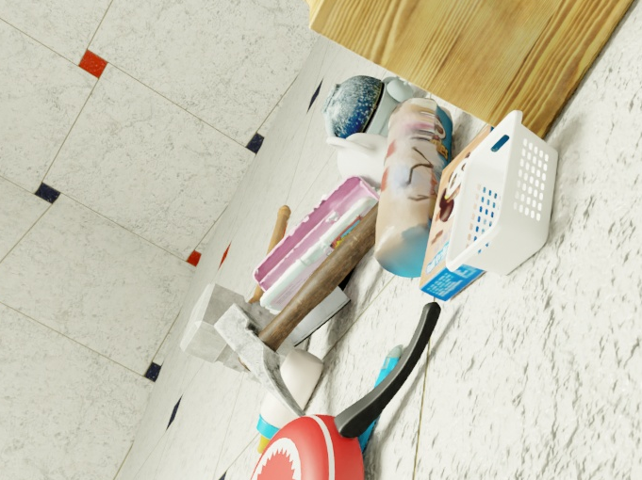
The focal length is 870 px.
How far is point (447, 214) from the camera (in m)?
0.783
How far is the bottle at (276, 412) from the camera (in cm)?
110.6
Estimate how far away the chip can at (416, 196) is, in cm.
93.0
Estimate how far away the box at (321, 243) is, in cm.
111.2
